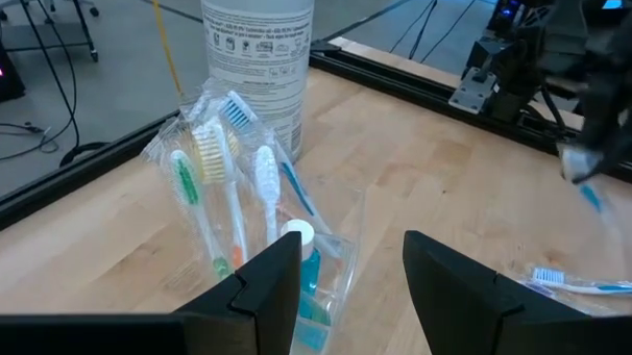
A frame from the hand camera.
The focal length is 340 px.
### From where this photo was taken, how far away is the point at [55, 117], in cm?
About 185.7 cm

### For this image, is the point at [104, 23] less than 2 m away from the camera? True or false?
False

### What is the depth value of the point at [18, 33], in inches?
About 94.8 in

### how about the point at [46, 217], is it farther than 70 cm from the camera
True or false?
False

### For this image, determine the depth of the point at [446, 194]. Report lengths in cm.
About 41.3 cm

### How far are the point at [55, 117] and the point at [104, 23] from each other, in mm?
About 1446 mm

